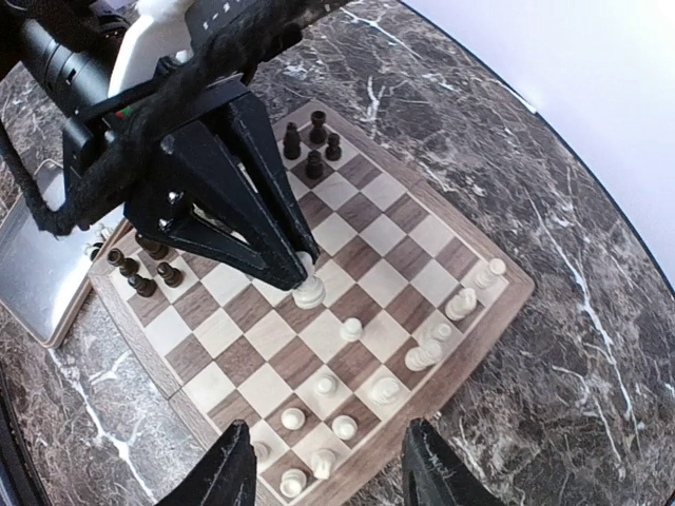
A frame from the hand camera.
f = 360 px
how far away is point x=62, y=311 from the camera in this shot ~285 mm
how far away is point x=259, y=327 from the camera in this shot ~267 mm
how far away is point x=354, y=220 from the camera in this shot ~304 mm
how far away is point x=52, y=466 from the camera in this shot ~229 mm
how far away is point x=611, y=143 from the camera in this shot ~347 mm
